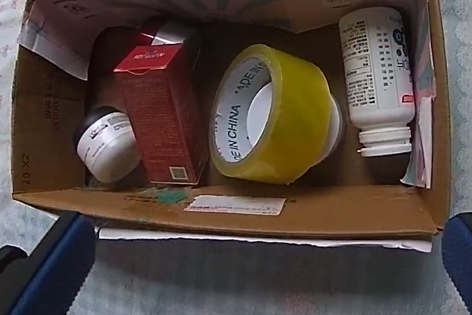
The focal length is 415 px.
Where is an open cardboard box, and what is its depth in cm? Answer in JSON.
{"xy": [331, 212], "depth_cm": 25.7}
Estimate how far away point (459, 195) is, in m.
0.302
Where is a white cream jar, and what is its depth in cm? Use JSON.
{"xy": [105, 145], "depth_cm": 31.3}
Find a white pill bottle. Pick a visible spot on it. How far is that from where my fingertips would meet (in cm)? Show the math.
Where the fingertips would meet: pixel (268, 215), depth ≈ 12.9 cm
White pill bottle: pixel (379, 78), depth ≈ 28.2 cm
Forward = object depth - fingertip depth = 28.2 - 12.9 = 15.3 cm
Right of the fingertips ≈ 7.9 cm
Down from the fingertips ≈ -5.2 cm
Straight-line distance = sqrt(forward^2 + right^2 + down^2) = sqrt(15.3^2 + 7.9^2 + (-5.2)^2) = 18.0 cm
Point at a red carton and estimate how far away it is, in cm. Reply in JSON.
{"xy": [159, 111], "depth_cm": 28.8}
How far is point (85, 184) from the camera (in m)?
0.362
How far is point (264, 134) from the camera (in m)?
0.256
